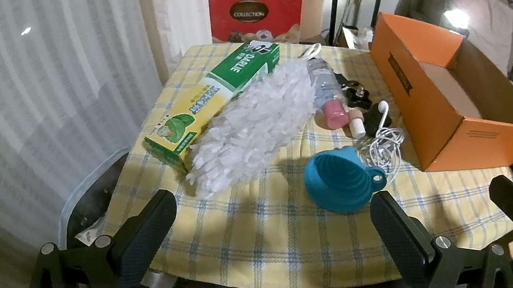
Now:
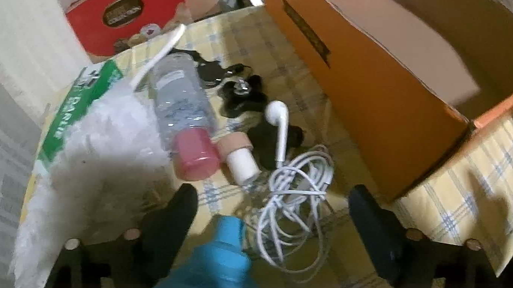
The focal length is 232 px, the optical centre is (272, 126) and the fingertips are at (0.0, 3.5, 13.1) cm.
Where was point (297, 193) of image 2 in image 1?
[389, 139]
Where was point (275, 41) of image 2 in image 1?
[376, 77]
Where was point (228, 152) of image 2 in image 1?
[353, 118]
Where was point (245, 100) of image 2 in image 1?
[360, 100]
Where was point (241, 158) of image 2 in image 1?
[359, 122]
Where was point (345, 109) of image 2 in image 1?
[411, 120]
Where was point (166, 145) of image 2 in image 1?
[317, 104]
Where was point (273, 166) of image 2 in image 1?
[376, 130]
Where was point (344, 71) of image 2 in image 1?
[416, 100]
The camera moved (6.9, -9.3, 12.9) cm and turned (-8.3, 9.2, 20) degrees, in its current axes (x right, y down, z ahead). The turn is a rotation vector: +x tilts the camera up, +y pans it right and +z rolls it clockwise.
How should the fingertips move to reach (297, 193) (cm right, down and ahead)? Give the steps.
In image 1: (389, 139)
Lens distortion: significant, but it mostly cancels in the depth
With the camera's turn undone = (389, 139) rotated by (8.3, -9.2, -20) degrees = (339, 74)
Shift in y = 74 - 193 = -119 px
Pixels from centre = 74 - 126 = -52 px
Depth = (focal length * move down - pixels from centre * move ahead) / shift = (232 * (-9.3) - (-52) * 12.9) / (-119) = (-2157.6 - (-670.8)) / (-119) = -1486.8 / (-119) = 12.5 cm
Right of the camera = (x - centre x) * depth / focal length = (297 - 272) * 12.5 / 232 = 1.3 cm
Down from the camera = (y - centre y) * depth / focal length = (193 - 126) * 12.5 / 232 = 3.6 cm
From the fingertips = (right, down, depth) - fingertips = (1.3, 3.6, 12.5) - (0.0, 3.5, 13.1) = (1.3, 0.1, -0.6) cm
Would closing now pinch that exact spot? yes
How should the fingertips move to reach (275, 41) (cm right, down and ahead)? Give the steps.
In image 1: (376, 77)
Lens distortion: too large to triangulate
Estimated depth ≈ 24.4 cm
Right of the camera ≈ 0.4 cm
Down from the camera ≈ -9.4 cm
From the fingertips = (right, down, depth) - fingertips = (0.4, -9.4, 24.4) - (0.0, 3.5, 13.1) = (0.4, -12.9, 11.3) cm
Would closing now pinch that exact spot? no
